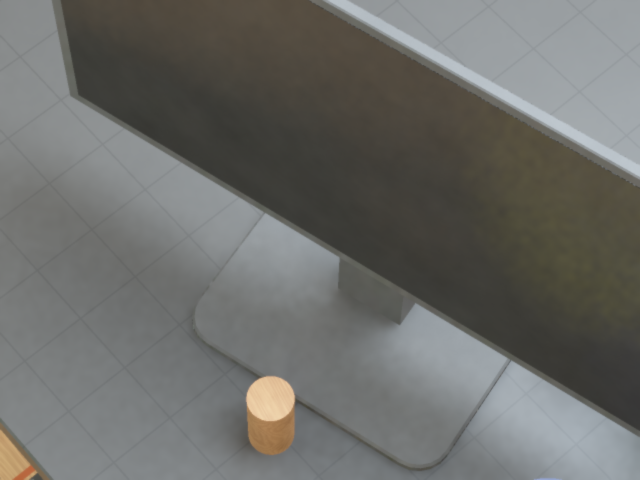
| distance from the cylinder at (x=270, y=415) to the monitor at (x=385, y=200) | 0.19m |
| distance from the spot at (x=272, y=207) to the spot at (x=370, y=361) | 0.14m |
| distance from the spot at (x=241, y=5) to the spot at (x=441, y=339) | 0.38m |
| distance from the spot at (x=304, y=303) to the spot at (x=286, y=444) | 0.11m |
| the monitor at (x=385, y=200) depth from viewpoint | 1.32m |
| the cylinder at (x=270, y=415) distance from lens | 1.41m |
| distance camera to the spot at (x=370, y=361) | 1.49m |
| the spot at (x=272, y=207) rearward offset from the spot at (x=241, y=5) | 0.22m |
